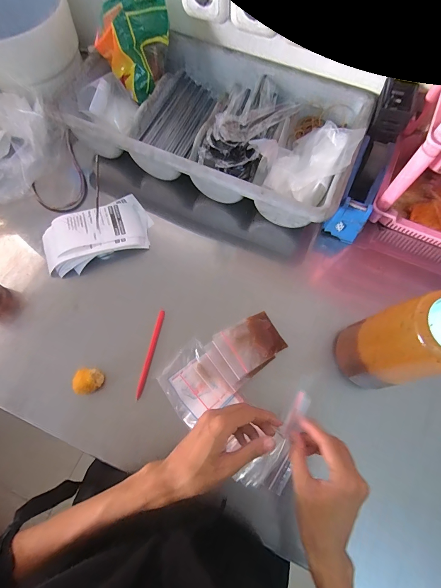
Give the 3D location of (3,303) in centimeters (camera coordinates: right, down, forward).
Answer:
(-34.5, 1.5, 47.6)

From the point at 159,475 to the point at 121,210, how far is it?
0.416m

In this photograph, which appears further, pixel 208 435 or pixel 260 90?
pixel 260 90

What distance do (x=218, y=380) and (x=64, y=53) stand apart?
0.664 metres

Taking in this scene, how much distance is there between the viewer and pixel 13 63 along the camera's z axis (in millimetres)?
508

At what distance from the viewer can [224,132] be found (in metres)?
0.508

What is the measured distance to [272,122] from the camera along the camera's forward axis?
526 mm

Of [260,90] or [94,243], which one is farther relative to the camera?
[260,90]

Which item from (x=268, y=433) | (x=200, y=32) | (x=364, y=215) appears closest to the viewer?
(x=268, y=433)

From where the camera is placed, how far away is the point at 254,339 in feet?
1.476

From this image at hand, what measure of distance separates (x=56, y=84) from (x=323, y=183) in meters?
0.485

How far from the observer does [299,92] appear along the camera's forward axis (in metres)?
0.551

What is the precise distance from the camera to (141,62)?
0.533 metres

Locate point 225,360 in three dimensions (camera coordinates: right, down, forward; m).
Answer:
(0.008, 0.098, 0.441)

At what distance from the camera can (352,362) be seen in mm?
418

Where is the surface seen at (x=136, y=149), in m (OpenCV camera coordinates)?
(-0.132, -0.229, 0.475)

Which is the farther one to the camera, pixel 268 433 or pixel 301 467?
pixel 268 433

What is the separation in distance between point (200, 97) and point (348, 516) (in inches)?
27.93

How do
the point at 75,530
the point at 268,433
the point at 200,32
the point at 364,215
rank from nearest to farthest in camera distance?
the point at 75,530
the point at 268,433
the point at 364,215
the point at 200,32

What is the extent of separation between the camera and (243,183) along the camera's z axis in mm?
459

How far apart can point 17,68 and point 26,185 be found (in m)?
0.208

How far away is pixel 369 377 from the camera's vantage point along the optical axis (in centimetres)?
39.8

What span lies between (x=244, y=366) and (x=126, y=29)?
57.7 centimetres
